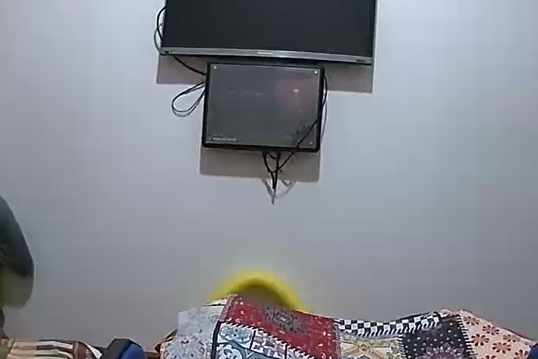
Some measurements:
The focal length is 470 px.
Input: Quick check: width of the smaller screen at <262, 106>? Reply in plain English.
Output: I'd estimate 0.39 m.
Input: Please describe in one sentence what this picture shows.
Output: The picture shows two dark screens mounted one above the other on a pale wall, with hanging cables, a rounded yellow object and colourful patchwork fabric below.
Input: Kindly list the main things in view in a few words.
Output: Two screens, cables, patchwork fabric, rounded yellow object
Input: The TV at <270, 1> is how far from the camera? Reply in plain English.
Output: About 1.46 m.
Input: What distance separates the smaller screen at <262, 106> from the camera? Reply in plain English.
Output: Roughly 1.51 m from the viewpoint.
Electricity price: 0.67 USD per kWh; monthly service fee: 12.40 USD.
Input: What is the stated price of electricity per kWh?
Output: The stated price of electricity is 0.67 USD per kWh.
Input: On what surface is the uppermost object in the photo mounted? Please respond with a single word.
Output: Wall
